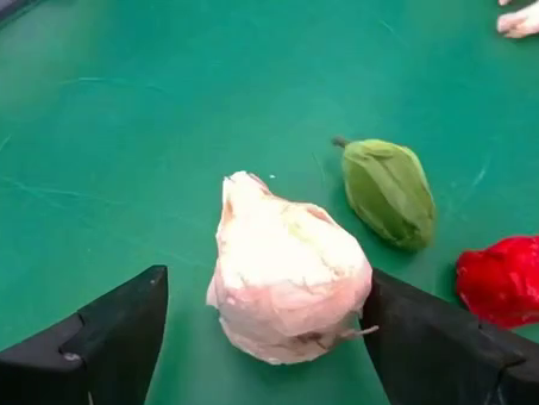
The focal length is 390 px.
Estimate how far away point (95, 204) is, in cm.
14.2
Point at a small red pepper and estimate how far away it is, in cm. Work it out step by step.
Pixel: (527, 276)
Opposite edges: (523, 236), (523, 325)
Size in pixels = 325 - 236 = 89 px
True size ≈ 2.5 cm
Distance from the camera = focal length · true size / size in pixels = 390 · 2.5 / 89 = 11.0 cm
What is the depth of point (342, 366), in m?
0.112
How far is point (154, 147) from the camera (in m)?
0.153
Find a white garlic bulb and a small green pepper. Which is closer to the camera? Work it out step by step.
White garlic bulb: pixel (286, 273), depth ≈ 8.5 cm
Small green pepper: pixel (389, 192), depth ≈ 11.8 cm
Comparison: 8.5 < 11.8
Closer: white garlic bulb
